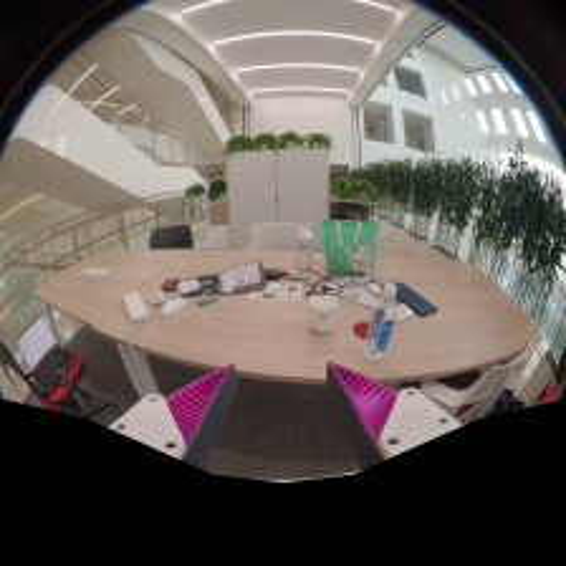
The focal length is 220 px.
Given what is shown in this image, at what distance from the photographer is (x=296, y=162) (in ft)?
9.72

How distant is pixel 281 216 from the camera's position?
3276 mm

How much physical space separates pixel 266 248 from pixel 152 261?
79.9cm

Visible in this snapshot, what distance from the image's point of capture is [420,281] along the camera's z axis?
97.3cm

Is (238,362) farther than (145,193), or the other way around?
(145,193)

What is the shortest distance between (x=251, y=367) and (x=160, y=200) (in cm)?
483.0

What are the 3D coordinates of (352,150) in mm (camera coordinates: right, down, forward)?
(2162, -4158, 5864)

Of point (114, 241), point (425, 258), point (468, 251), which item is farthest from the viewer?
point (114, 241)

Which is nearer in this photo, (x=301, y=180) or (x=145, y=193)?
(x=301, y=180)

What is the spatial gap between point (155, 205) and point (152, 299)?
4438 millimetres

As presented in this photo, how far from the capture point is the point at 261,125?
606.1cm

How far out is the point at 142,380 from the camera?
0.73 metres

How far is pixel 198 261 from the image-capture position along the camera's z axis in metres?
1.26

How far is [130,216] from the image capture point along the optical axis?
11.679 ft

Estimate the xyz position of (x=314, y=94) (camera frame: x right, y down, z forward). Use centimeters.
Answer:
(101.0, -622.3, 526.0)

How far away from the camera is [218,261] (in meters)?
1.24

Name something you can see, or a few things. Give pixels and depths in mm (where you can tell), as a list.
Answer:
- small pale cup [322,314]: 609 mm
- white cabinet [279,183]: 3095 mm
- long wooden table [241,334]: 644 mm
- black chair [173,238]: 1856 mm
- green container [349,243]: 992 mm
- red-framed chair [61,392]

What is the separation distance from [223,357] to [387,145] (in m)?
7.11
